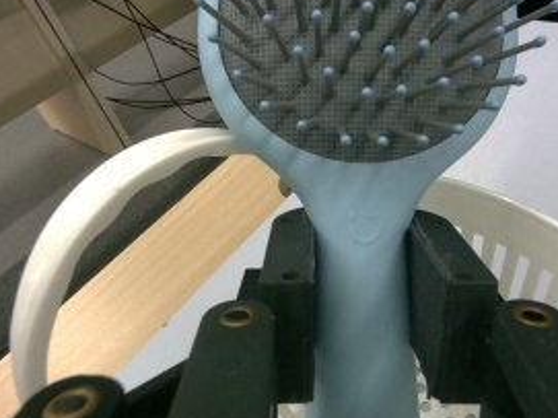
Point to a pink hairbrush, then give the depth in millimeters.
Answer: No pink hairbrush in view, so I can't say.
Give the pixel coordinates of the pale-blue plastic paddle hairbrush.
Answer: (363,122)
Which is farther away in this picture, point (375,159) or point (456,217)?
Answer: Point (456,217).
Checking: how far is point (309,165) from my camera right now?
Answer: 92mm.
